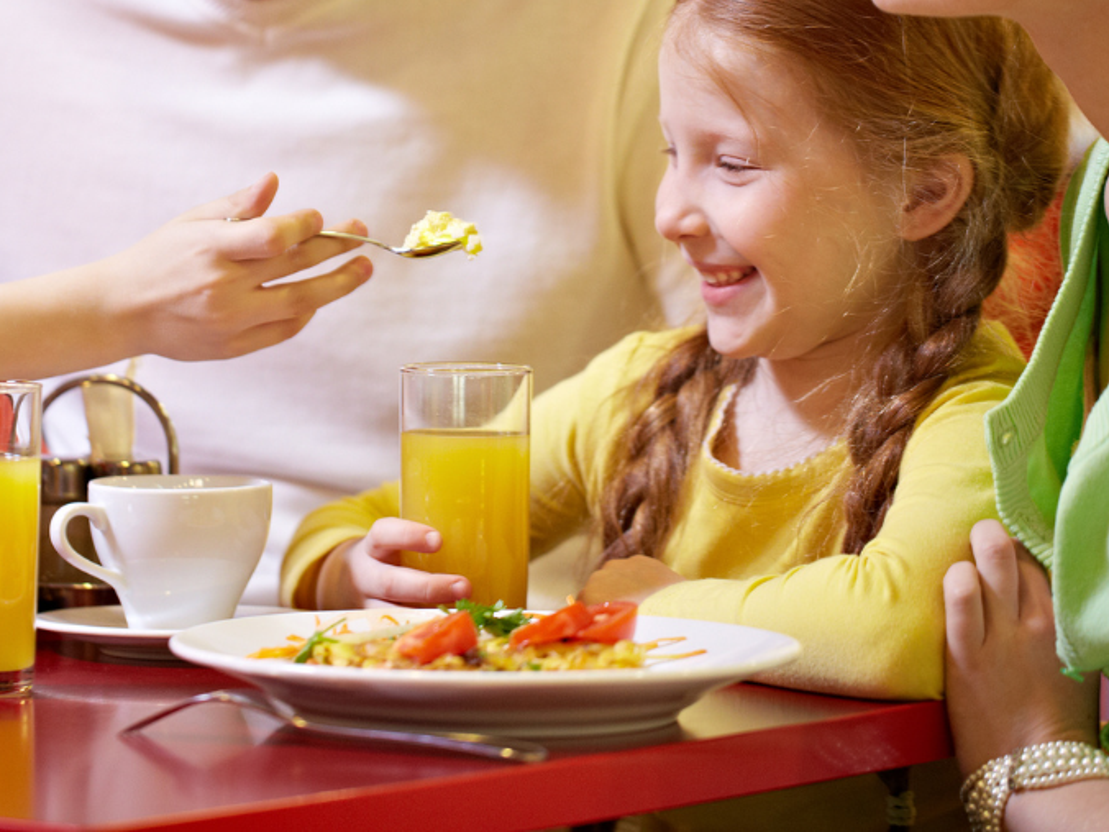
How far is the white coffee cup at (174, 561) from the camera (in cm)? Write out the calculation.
Edges: (50, 536), (267, 536)
Actual size: about 10.4 cm
Apparent size = 267 - 50 = 217 px
Focal length: about 4700 px
Distance = focal length * actual size / apparent size = 4700 * 10.4 / 217 = 225.3 cm
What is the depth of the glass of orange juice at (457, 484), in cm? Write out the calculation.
Edges: (477, 363), (472, 600)
Actual size: about 11.7 cm
Apparent size = sqrt((477 - 472)^2 + (600 - 363)^2) = 237 px
Distance = focal length * actual size / apparent size = 4700 * 11.7 / 237 = 232.0 cm
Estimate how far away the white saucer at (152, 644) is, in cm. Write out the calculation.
Edges: (37, 613), (279, 613)
Actual size: about 11.6 cm
Apparent size = 279 - 37 = 242 px
Distance = focal length * actual size / apparent size = 4700 * 11.6 / 242 = 225.3 cm
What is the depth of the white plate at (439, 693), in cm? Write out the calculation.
Edges: (172, 641), (789, 661)
Actual size: about 27.2 cm
Apparent size = sqrt((789 - 172)^2 + (661 - 641)^2) = 617 px
Distance = focal length * actual size / apparent size = 4700 * 27.2 / 617 = 207.2 cm
